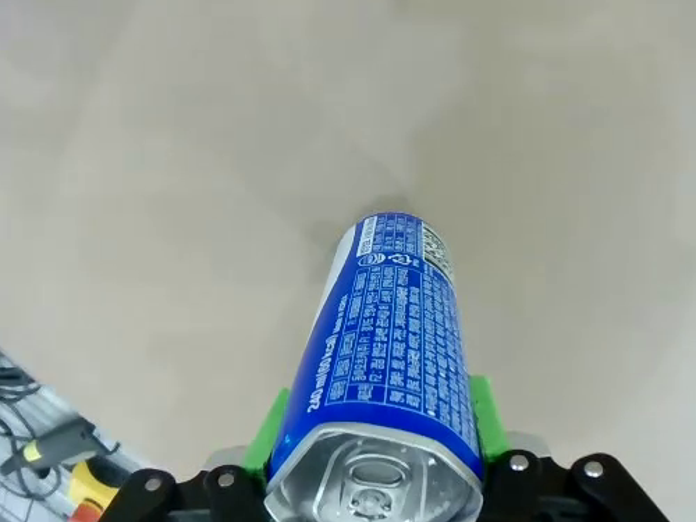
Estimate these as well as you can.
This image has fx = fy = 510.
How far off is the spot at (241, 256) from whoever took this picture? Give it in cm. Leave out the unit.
23.6
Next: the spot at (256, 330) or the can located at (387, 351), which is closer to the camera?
can located at (387, 351)
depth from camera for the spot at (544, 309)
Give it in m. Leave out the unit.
0.216
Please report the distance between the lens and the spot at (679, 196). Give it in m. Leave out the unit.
0.177
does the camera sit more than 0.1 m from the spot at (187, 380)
yes
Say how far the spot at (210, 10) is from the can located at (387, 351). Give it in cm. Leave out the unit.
15.5
